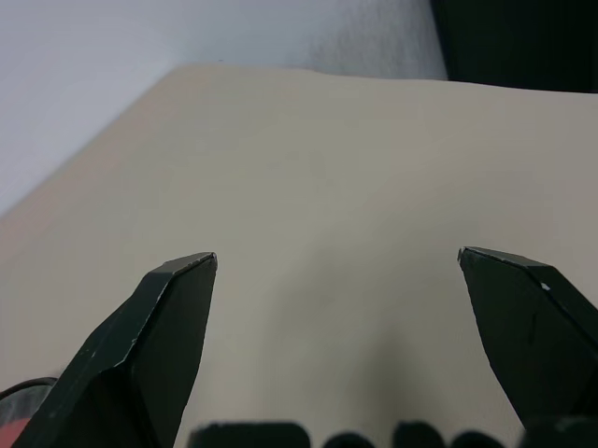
the spot at (145, 364) depth from viewpoint - 61 mm.
the spot at (157, 75) distance to camera - 596 mm.
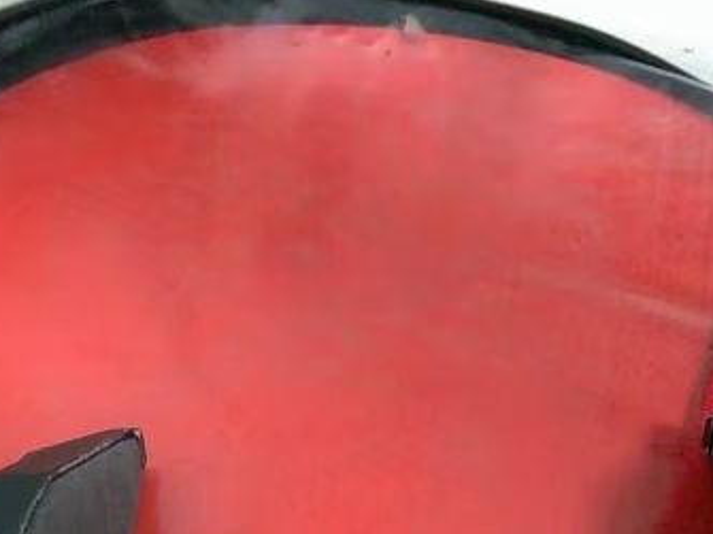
the spot at (194, 449) depth from viewpoint - 105 mm.
the spot at (162, 486) distance to camera - 101 mm.
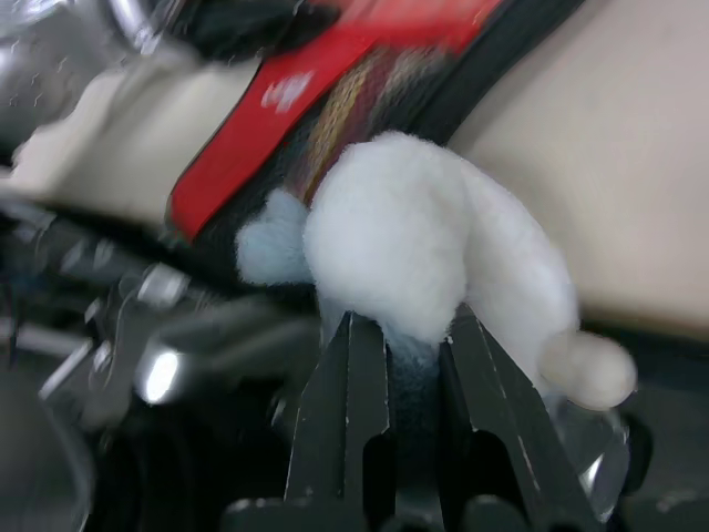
the spot at (434, 430) depth from viewpoint - 73 mm.
the spot at (235, 192) distance to camera - 192 mm.
